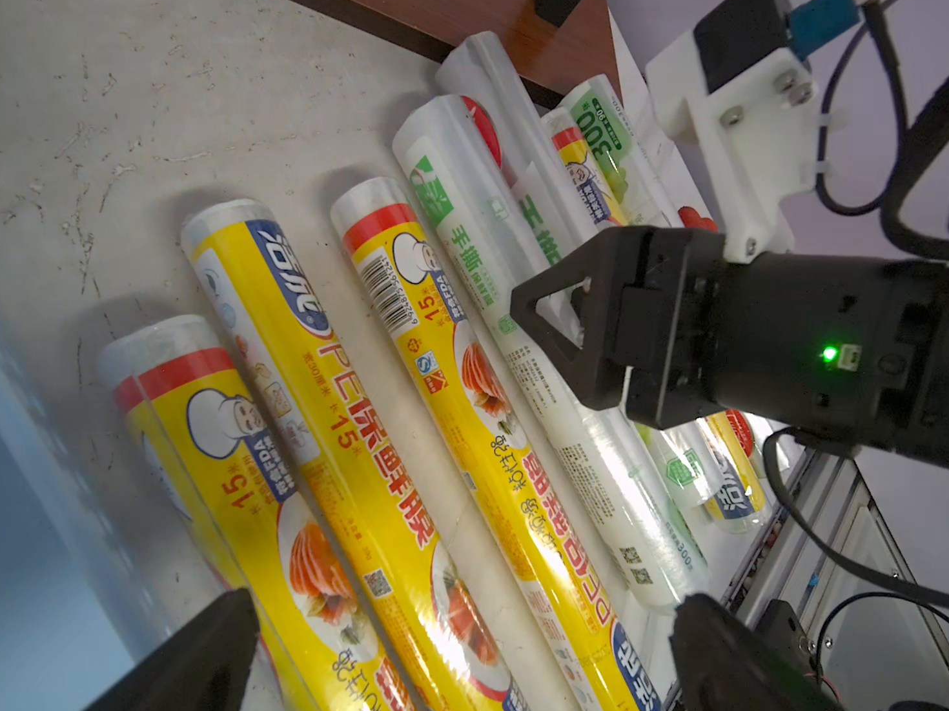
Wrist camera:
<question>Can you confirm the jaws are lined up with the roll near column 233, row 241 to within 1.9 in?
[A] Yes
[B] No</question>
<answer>[B] No</answer>
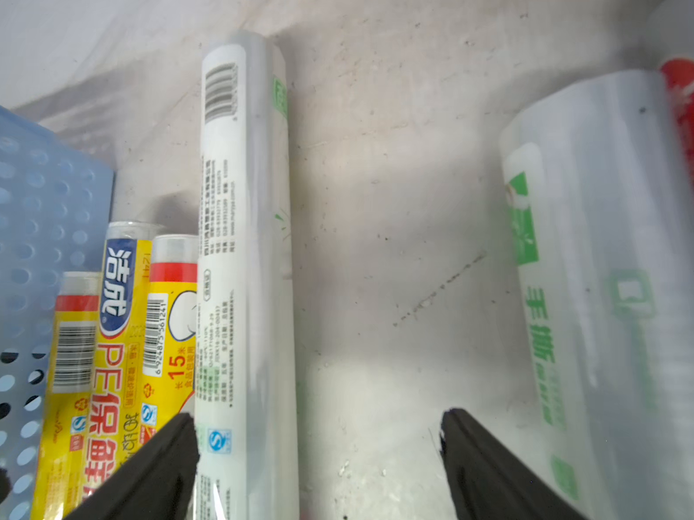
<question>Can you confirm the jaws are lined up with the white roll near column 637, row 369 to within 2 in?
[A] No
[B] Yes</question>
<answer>[A] No</answer>
